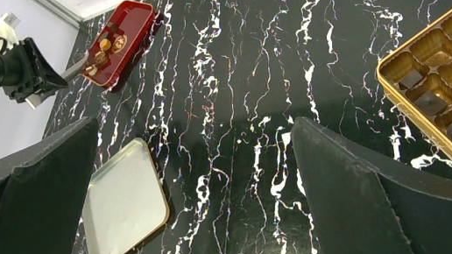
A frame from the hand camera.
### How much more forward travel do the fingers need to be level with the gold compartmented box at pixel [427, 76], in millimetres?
That'd be 185 mm.

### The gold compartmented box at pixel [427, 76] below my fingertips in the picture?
No.

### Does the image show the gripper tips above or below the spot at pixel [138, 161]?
In the image, the gripper tips are above the spot at pixel [138, 161].

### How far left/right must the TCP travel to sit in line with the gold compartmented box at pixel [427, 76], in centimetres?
Just about 27.9 cm to the right.

